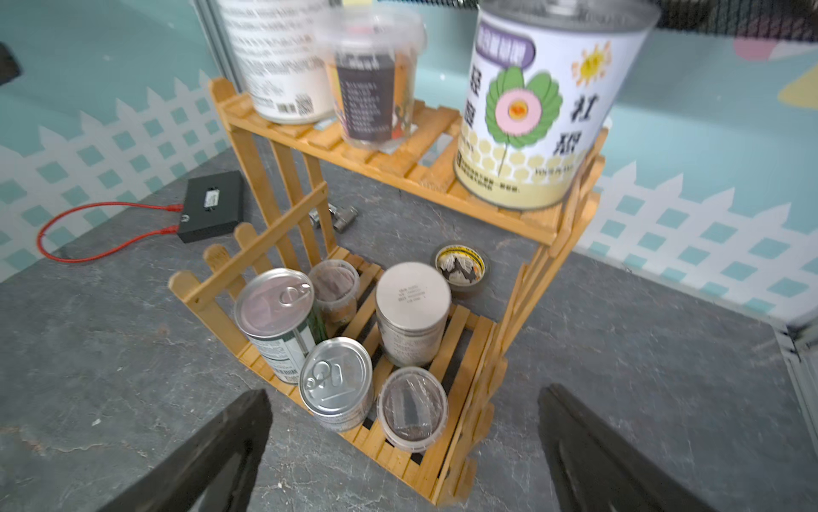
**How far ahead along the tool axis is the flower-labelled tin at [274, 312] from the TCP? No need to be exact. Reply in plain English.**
The flower-labelled tin at [274, 312] is 162 mm ahead.

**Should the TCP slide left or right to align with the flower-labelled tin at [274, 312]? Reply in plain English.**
Going by the photo, left.

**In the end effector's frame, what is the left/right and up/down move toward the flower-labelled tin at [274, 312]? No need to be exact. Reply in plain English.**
The gripper should go 129 mm to the left and 90 mm down.

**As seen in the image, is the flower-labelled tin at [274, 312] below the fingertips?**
No.

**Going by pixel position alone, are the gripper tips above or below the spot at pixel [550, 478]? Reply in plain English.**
In the photo, the gripper tips are above the spot at pixel [550, 478].

